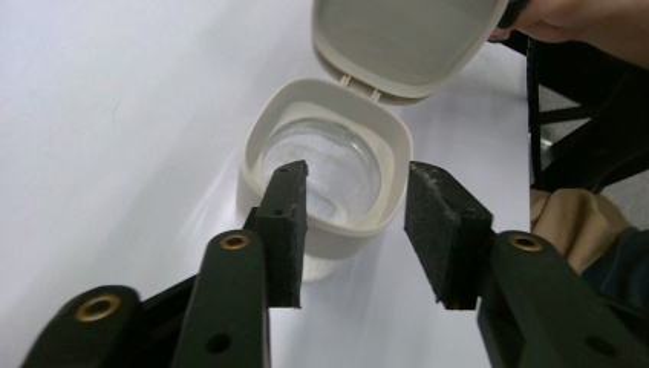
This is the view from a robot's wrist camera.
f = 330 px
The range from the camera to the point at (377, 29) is 15.3 centimetres.
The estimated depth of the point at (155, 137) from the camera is 24.0 centimetres.
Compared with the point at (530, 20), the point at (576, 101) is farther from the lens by 103.4 centimetres.
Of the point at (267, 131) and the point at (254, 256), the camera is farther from the point at (267, 131).
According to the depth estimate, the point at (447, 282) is 8.0 centimetres from the camera.
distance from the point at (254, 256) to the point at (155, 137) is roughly 20.8 centimetres
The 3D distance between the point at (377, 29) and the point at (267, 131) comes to 6.9 centimetres.
